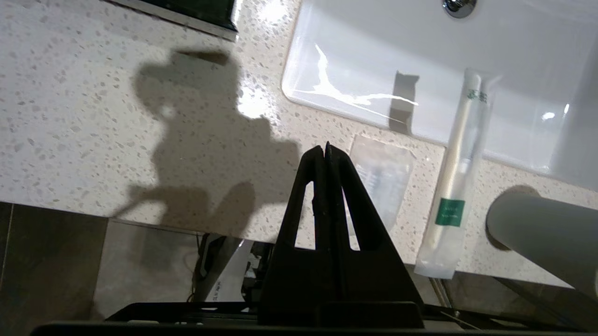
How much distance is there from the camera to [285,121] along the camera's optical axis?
26.4 centimetres

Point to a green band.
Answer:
(450, 213)

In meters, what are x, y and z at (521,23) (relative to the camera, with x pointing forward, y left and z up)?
(0.433, -0.321, 0.213)

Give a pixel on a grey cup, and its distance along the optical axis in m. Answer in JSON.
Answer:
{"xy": [546, 233], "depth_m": 0.269}

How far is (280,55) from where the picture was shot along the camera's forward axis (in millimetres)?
253

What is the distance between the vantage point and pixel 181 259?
1.200 metres

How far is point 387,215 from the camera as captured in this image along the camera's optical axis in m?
0.299

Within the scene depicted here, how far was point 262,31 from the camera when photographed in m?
0.246

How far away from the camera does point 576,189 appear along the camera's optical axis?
1.179ft

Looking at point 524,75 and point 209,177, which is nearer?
point 209,177

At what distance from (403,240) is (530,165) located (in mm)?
327

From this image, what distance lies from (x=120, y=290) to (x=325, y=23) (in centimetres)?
126.7

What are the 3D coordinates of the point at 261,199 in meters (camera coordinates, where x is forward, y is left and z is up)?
(0.274, 0.033, -0.025)

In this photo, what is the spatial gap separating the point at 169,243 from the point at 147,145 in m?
1.050

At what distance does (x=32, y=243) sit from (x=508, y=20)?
97.2cm

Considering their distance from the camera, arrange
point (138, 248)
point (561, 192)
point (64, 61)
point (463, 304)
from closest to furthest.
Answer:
point (64, 61)
point (561, 192)
point (138, 248)
point (463, 304)

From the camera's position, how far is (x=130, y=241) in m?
1.140

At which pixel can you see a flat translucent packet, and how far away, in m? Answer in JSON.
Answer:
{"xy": [383, 180], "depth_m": 0.292}

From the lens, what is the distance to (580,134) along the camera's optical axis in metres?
0.469

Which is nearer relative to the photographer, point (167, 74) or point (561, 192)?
point (167, 74)
